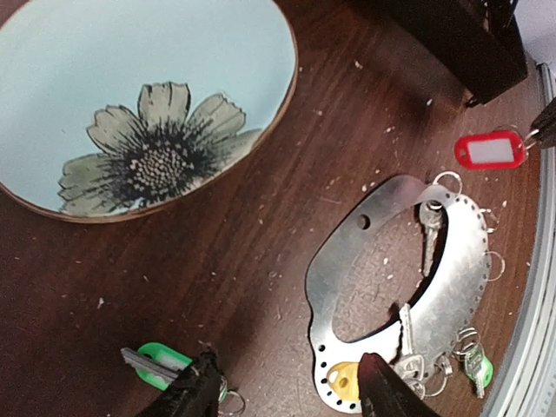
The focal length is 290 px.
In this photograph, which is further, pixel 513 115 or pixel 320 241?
pixel 513 115

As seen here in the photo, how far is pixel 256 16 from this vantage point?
15.3cm

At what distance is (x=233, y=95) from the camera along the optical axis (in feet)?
0.480

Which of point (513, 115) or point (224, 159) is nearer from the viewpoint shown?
point (224, 159)

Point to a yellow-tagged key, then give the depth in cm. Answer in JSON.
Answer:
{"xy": [343, 379], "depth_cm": 14.1}

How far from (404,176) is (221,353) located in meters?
0.152

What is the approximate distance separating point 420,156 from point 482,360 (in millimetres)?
166

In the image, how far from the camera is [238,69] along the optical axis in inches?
5.93

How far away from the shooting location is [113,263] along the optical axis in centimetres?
12.4

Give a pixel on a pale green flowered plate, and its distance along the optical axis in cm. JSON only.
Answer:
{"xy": [79, 52], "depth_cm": 12.6}

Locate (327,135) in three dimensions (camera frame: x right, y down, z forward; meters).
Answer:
(0.025, -0.049, 0.171)

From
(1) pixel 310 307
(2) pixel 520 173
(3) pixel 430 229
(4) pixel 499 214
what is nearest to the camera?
(1) pixel 310 307

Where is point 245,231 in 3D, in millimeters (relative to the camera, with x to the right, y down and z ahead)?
(-21, 7, 146)

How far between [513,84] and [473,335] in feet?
0.653

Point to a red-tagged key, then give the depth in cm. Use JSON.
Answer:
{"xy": [491, 150], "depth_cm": 14.0}

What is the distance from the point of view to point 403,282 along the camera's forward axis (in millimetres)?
168

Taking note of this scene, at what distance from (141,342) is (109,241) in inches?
2.05

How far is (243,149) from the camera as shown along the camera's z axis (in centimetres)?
12.9

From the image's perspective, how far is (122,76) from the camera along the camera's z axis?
0.134 m

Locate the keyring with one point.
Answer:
(477, 367)

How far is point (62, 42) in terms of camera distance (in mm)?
122
